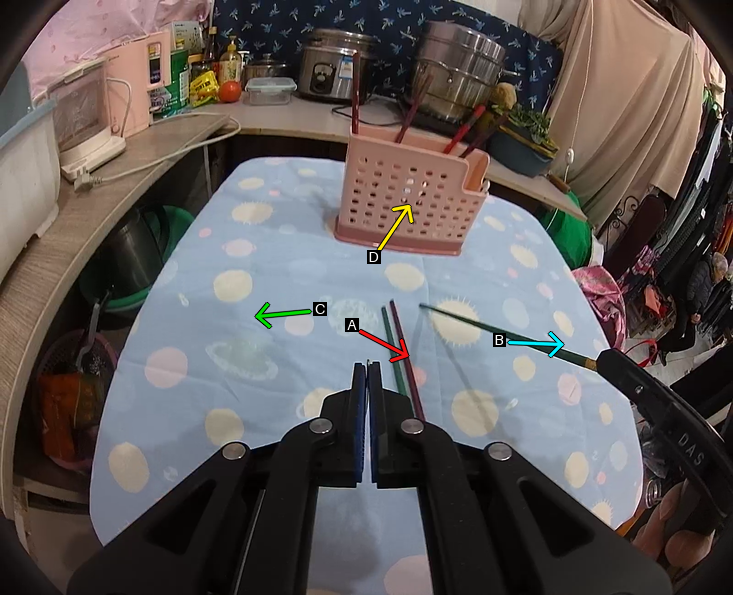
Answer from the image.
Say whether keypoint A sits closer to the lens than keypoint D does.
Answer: Yes.
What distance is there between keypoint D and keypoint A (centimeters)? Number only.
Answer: 17.7
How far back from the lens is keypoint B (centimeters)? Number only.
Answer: 32.5
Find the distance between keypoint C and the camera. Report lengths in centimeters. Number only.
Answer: 27.0
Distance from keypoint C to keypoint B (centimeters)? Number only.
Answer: 39.2
